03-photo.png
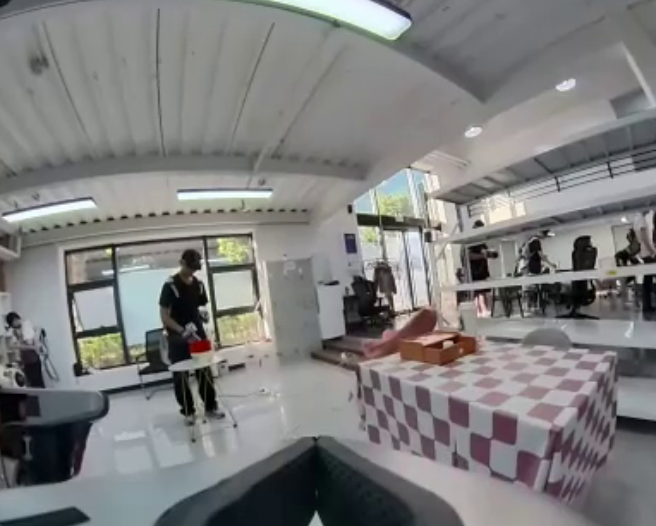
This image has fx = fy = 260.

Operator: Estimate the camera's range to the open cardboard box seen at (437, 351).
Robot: approx. 89 centimetres
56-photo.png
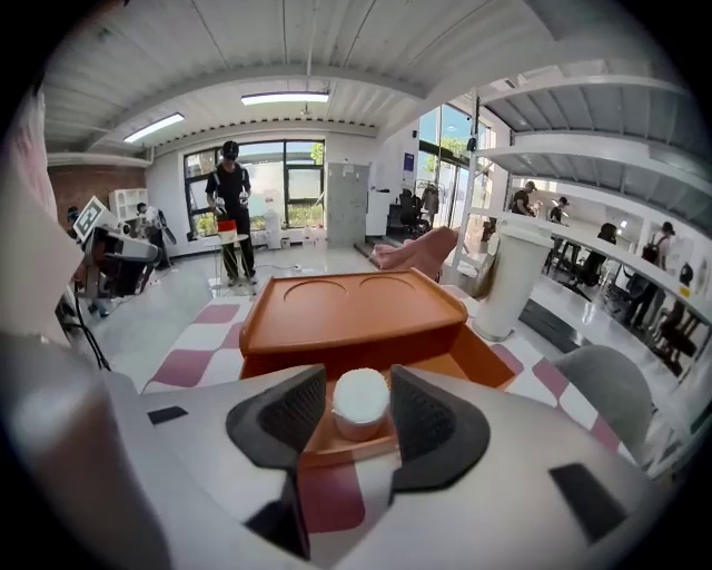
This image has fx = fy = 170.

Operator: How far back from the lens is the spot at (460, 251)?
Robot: approx. 120 centimetres
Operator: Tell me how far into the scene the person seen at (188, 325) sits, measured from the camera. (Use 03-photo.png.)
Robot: approx. 225 centimetres
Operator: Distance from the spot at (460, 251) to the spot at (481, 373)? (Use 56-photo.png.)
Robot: approx. 129 centimetres
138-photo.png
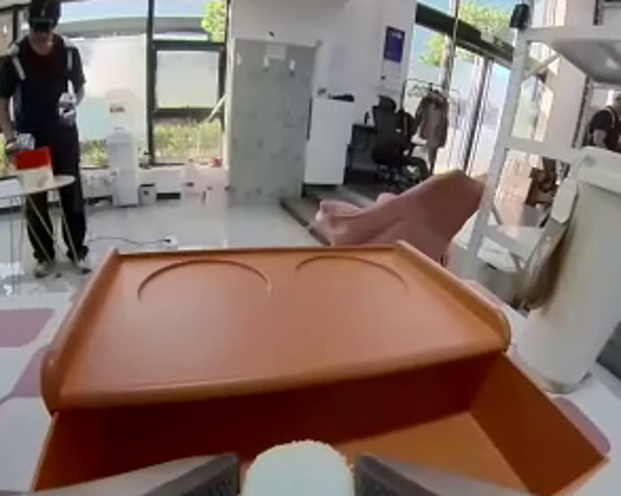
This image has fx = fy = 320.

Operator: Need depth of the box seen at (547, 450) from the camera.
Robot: approx. 13 centimetres
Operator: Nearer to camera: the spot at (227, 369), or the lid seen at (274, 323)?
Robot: the spot at (227, 369)
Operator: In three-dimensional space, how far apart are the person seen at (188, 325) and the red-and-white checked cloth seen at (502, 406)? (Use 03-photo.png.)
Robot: approx. 251 centimetres
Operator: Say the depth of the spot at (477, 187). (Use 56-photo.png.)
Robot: approx. 491 centimetres
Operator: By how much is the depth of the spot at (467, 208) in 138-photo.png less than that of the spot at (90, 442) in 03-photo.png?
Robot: 35 centimetres
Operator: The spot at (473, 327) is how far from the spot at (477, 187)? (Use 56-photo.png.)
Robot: approx. 724 centimetres
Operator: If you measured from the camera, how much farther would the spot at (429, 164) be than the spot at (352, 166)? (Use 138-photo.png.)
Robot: approx. 94 centimetres
